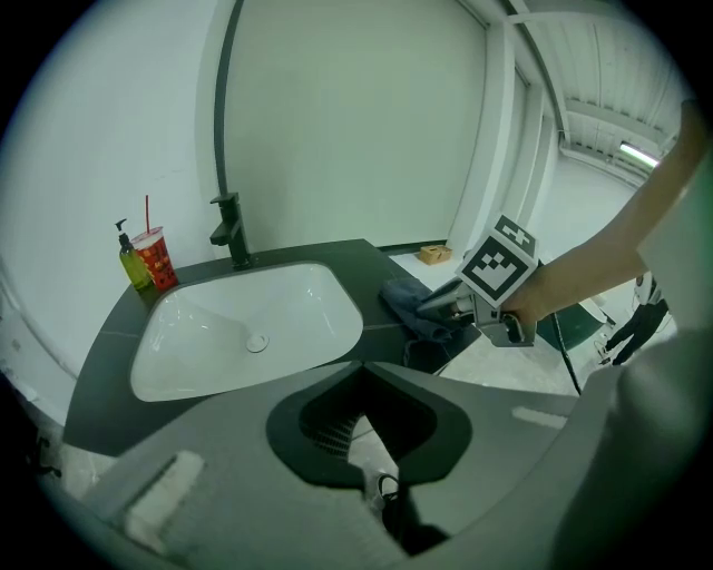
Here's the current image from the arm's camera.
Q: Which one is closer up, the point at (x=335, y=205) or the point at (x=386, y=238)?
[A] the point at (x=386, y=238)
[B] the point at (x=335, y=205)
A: [B]
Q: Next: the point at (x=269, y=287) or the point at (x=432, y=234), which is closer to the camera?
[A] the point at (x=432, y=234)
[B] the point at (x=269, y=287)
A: [B]
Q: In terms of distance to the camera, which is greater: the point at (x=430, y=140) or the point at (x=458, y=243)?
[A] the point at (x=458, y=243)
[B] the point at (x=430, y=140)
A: [A]
